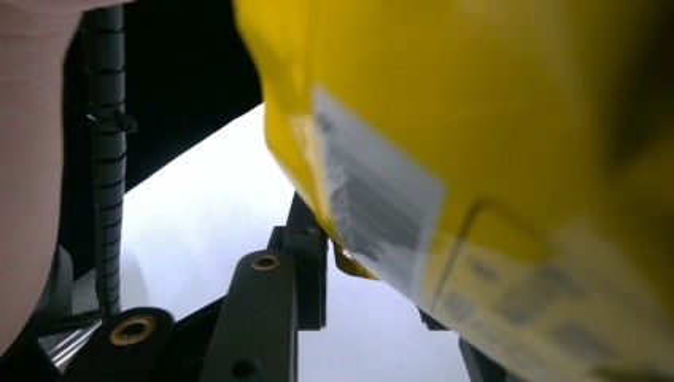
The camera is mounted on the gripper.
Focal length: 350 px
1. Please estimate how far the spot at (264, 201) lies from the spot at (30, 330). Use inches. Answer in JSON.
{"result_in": 6.9}
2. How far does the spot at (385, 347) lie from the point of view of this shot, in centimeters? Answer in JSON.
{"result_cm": 19.6}
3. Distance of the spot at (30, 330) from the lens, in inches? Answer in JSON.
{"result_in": 8.5}
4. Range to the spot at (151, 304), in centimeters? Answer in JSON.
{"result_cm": 26.8}
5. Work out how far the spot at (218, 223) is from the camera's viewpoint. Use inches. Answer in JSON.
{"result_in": 12.0}
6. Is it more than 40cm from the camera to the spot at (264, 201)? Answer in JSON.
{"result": false}
